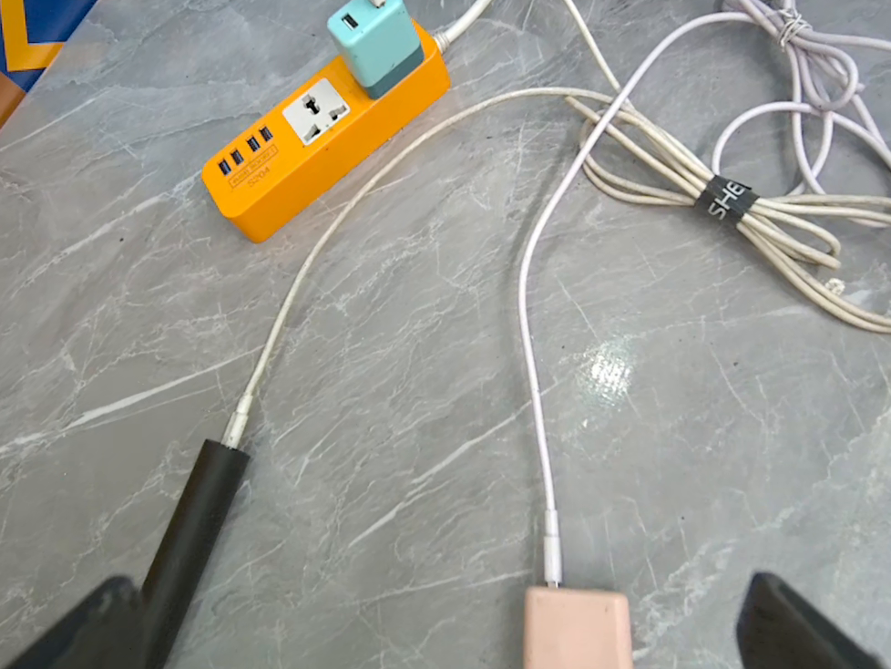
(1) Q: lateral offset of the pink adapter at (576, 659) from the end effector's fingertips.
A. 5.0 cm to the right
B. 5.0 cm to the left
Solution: A.
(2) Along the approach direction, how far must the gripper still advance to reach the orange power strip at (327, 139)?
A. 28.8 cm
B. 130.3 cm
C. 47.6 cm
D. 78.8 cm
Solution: A.
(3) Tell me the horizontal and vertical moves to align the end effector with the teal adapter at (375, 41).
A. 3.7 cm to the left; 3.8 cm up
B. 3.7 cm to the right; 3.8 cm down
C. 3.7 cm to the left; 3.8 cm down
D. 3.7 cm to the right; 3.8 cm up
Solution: A.
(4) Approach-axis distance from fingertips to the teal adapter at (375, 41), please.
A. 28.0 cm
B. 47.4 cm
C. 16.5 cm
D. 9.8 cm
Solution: A.
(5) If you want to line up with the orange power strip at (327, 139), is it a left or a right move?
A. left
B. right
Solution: A.
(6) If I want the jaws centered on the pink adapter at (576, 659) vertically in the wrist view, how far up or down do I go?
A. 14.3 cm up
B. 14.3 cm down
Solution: B.
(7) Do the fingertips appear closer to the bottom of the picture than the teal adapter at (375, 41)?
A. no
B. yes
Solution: B.
